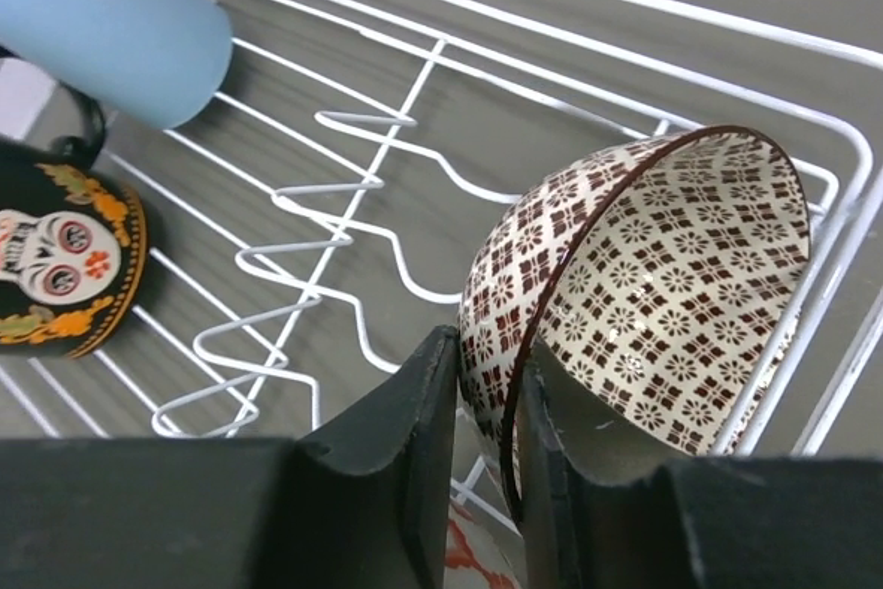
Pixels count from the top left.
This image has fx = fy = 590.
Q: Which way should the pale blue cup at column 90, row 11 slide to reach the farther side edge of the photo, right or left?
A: Right.
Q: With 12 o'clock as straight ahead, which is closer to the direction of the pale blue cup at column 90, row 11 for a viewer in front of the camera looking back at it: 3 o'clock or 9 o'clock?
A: 3 o'clock.
